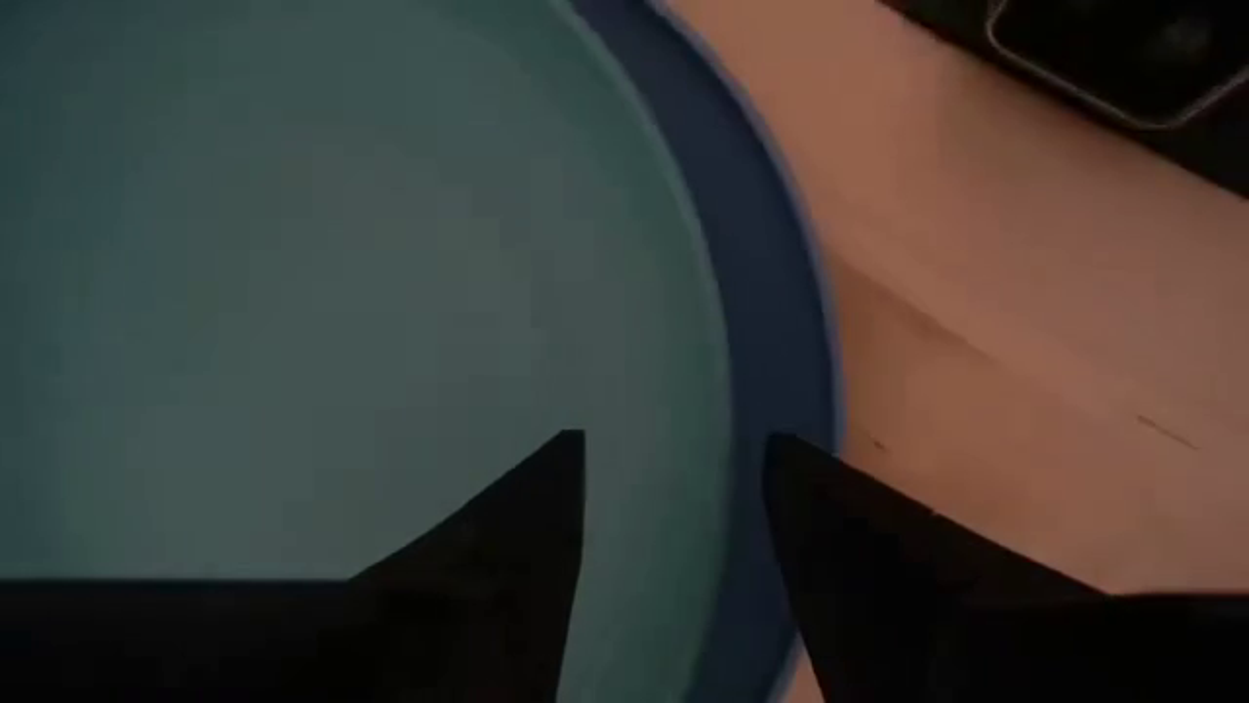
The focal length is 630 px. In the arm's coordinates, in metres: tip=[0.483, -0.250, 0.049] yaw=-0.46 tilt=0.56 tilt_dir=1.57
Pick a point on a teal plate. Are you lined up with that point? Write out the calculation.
Teal plate: at (358, 270)
Where the gripper would land: (720, 462)
Offset right in the image ≈ -0.096 m
Offset up in the image ≈ 0.053 m
Image right, in the arm's axes = (cos(yaw), sin(yaw)) = (cos(-0.46), sin(-0.46)) = (0.896, -0.444)
Image up, in the arm's axes = (-sin(yaw), cos(yaw)) = (0.444, 0.896)
Move = offset right · image right + offset up · image up = -0.096 · (0.896, -0.444) + 0.053 · (0.444, 0.896) = (-0.062, 0.090) m
Goal = tip + move = (0.483, -0.250) + (-0.062, 0.090) = (0.421, -0.160) m
Distance to move = √((-0.062)² + 0.090²) = 0.109 m
Lined up (within 0.02 m)? 0.109 ≥ 0.02, so no
